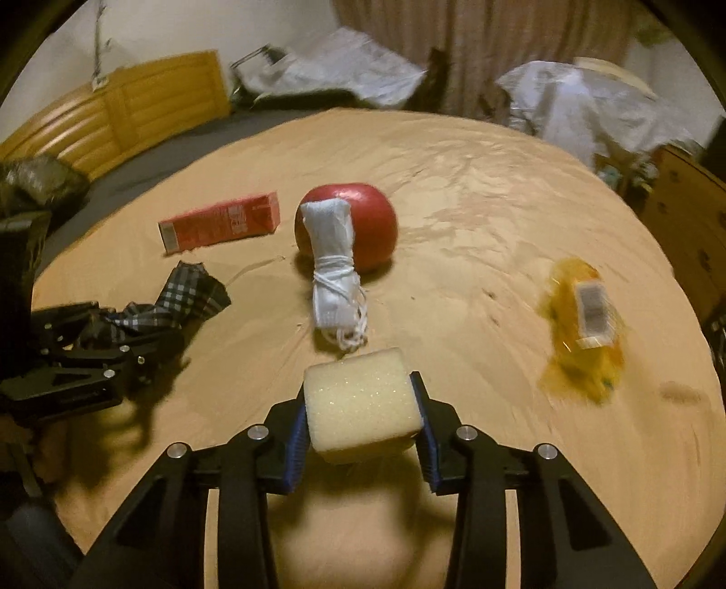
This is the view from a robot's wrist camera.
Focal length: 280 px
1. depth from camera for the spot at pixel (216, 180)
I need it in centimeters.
around 41.3 centimeters
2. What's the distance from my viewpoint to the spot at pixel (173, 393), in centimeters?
around 13.7 centimeters
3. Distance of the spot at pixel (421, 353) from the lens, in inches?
around 6.4 inches
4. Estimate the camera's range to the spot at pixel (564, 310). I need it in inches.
around 6.0 inches
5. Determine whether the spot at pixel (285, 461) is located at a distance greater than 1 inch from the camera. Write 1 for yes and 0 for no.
1
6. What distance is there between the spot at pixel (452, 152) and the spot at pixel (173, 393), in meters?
around 0.604 meters
